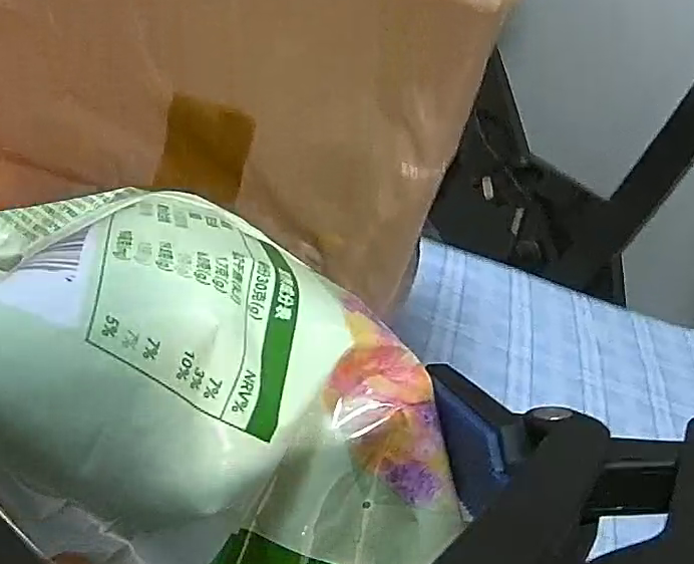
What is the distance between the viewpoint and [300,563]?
0.337 ft

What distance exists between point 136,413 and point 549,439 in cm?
5.2

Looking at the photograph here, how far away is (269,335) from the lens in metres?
0.10

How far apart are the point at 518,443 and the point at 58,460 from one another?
0.206ft

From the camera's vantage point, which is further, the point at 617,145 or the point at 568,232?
the point at 617,145

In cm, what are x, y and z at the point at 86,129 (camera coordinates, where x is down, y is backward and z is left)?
(-5.2, -24.3, 8.9)

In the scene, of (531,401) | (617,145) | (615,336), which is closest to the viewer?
(531,401)

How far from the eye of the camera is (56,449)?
83 mm

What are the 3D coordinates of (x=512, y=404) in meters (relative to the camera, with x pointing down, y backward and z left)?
(0.068, -0.402, -0.092)

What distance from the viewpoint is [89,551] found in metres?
0.09

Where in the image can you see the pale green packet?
(141, 371)

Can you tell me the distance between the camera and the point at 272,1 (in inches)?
8.23

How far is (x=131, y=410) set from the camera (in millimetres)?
88

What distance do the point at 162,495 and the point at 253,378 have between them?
0.066 ft

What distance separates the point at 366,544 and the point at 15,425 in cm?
5.3

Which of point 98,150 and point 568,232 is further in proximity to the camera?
point 568,232

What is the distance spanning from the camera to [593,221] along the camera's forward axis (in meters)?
1.01

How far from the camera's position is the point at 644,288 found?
1.22 meters
